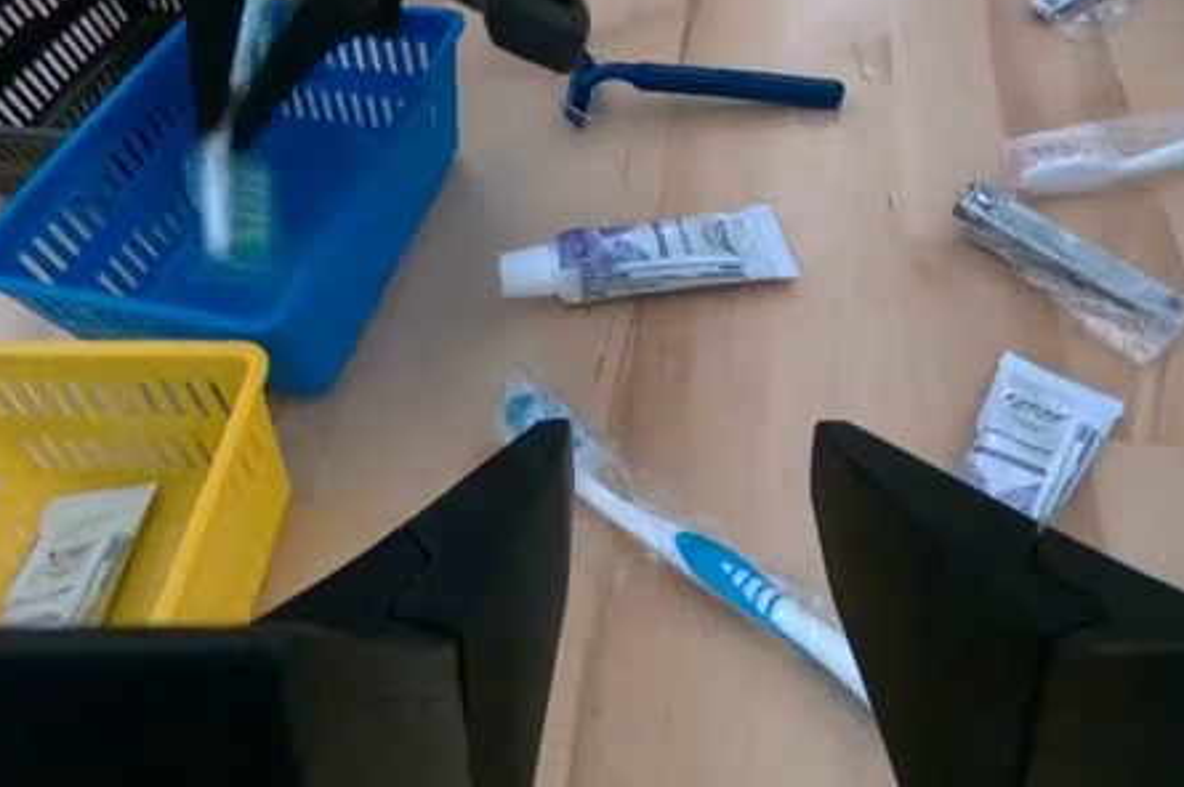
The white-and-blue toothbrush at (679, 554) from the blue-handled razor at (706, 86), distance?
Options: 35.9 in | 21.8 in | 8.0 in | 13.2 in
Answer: 8.0 in
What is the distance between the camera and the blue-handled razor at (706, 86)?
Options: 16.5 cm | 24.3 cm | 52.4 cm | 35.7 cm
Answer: 35.7 cm
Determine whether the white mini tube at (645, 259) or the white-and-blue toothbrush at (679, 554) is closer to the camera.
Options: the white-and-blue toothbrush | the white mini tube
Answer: the white-and-blue toothbrush
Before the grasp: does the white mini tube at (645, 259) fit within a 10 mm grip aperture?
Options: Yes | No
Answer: No
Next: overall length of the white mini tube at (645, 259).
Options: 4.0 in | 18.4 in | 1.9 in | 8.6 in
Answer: 4.0 in
